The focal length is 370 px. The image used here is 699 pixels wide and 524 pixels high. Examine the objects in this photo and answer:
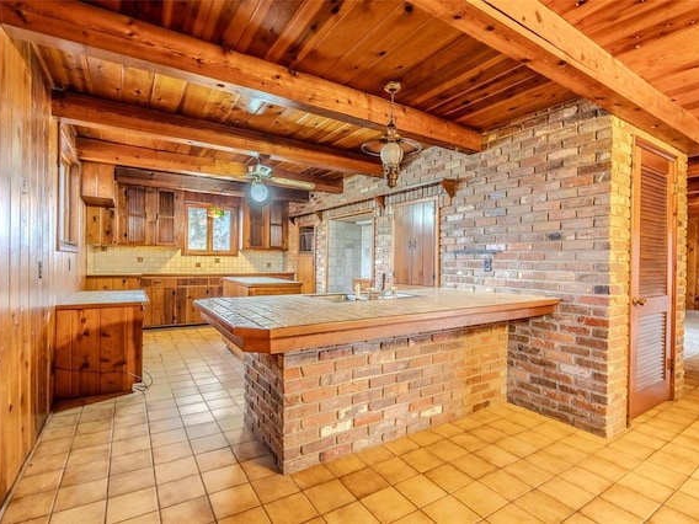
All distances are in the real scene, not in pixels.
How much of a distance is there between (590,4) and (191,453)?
3304 mm

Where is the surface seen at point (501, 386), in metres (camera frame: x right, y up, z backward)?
(1.35, -1.10, -3.21)

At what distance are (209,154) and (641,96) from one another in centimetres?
438

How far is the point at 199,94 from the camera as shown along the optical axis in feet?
9.68

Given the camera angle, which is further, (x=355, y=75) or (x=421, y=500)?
(x=355, y=75)

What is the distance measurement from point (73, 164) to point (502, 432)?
5.24 m

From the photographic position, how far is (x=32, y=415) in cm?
240

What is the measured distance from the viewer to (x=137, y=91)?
2.92 metres

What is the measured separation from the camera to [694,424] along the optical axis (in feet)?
9.04

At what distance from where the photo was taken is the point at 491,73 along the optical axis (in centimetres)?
242

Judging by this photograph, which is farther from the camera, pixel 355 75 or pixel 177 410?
pixel 177 410

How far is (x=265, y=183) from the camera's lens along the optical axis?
221 inches

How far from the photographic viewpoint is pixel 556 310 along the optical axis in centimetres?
289

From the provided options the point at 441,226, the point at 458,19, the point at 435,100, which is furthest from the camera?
the point at 441,226

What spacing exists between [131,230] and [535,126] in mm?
6303

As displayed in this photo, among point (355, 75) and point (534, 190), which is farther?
point (534, 190)

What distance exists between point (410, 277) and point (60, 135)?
147 inches

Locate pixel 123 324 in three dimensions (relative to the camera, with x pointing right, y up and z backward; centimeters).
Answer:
(-210, -58, -346)

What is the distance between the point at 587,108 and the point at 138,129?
362 centimetres

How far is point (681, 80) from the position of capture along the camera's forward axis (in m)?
2.36

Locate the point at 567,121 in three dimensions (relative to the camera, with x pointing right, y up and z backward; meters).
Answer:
(1.70, 1.10, -2.81)

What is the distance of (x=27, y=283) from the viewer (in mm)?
2281

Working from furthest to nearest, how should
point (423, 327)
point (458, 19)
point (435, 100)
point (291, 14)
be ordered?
point (435, 100), point (423, 327), point (291, 14), point (458, 19)
